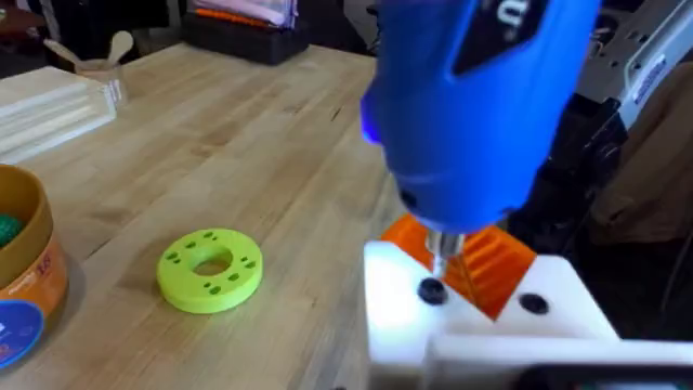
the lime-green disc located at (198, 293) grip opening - 3.4in.
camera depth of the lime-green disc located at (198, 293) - 12.5in.
